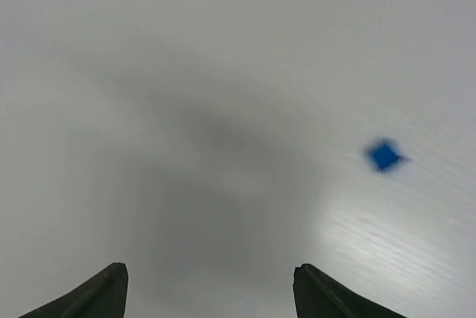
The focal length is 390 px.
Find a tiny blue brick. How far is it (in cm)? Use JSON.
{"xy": [383, 155], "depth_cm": 23.2}
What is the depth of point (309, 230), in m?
0.24
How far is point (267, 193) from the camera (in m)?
0.24
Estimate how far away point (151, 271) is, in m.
0.26
